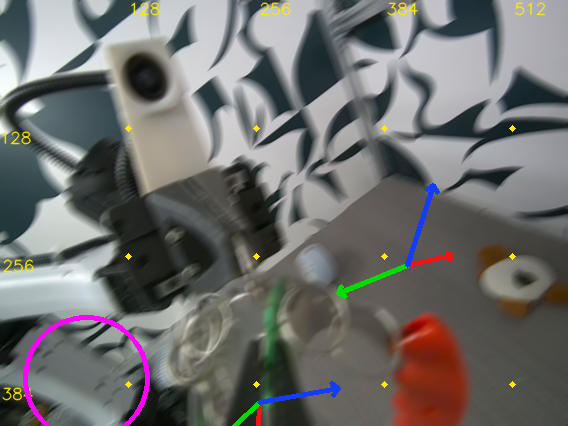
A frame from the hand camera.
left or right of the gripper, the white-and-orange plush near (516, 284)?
right
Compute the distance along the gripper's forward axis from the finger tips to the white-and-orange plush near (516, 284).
7.6in
